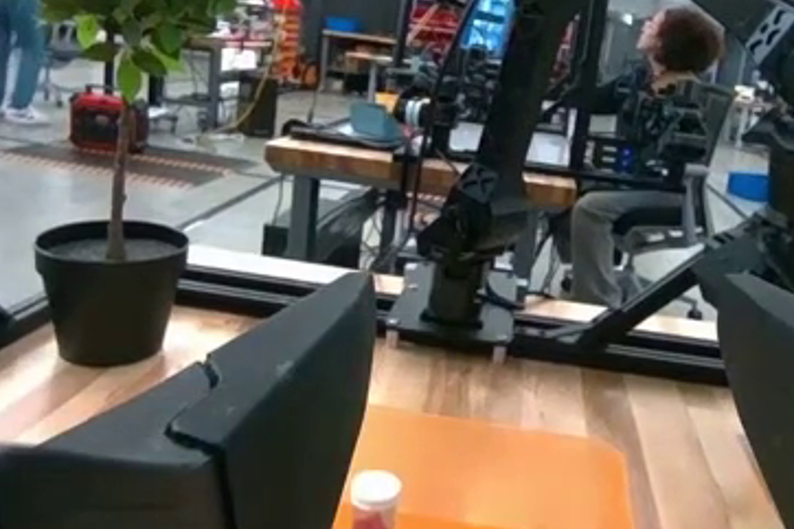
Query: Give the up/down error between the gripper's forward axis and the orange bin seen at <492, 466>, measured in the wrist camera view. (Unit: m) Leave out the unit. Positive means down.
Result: 0.28
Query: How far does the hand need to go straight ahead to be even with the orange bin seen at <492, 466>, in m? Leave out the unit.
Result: 0.28
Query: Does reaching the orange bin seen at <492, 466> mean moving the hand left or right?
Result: left
